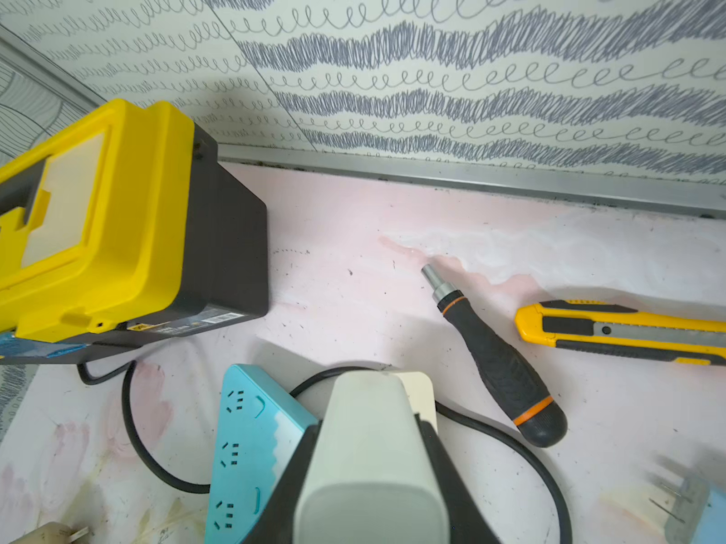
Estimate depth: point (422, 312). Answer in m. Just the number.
0.290
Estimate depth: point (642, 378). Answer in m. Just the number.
0.220
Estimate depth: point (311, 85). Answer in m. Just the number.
0.304
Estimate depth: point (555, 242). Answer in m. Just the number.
0.265
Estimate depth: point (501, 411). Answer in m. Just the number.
0.246
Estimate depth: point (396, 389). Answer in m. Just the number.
0.099
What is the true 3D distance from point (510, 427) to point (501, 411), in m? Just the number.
0.012
